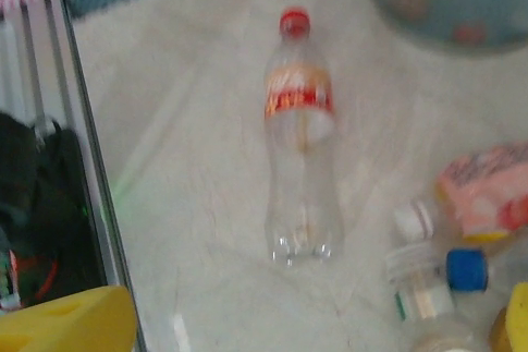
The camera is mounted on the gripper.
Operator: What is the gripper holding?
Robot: Nothing
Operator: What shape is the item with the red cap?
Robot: It is tall and slender, with a narrow neck and a slightly curved body.
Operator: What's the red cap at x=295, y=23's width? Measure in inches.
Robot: around 1.1 inches
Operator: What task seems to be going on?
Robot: Probably picking up or sorting empty bottles
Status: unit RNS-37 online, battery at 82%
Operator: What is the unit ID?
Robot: RNS-37
